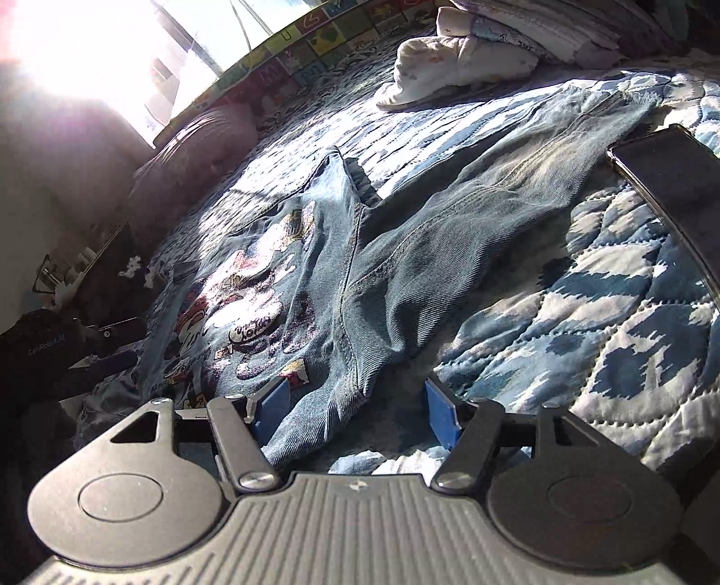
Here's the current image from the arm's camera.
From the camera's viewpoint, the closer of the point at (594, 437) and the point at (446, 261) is the point at (594, 437).
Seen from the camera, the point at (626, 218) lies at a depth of 0.133 m.
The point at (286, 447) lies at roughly 0.163 m from the camera.
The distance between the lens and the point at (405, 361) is 0.169 m.
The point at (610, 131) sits 0.162 m from the camera.
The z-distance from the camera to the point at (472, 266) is 0.166 m.
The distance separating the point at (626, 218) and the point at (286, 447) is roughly 0.222 m.
